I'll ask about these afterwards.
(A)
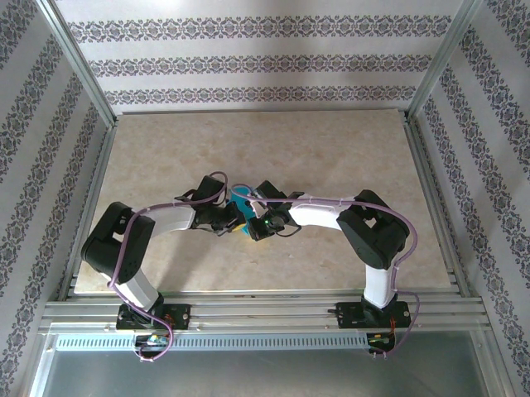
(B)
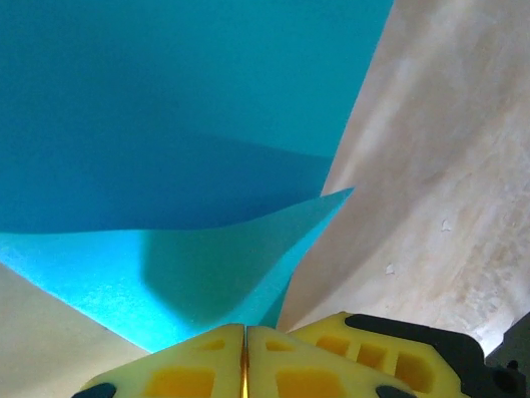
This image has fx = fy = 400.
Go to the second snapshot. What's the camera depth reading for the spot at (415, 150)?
The depth is 15.8 centimeters.

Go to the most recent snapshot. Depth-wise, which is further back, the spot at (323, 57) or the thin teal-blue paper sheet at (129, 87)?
It would be the spot at (323, 57).

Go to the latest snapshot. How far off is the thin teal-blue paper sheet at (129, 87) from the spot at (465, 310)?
Estimated: 34.8 centimeters.

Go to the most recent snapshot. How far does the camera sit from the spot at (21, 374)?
Approximately 7.8 centimeters.

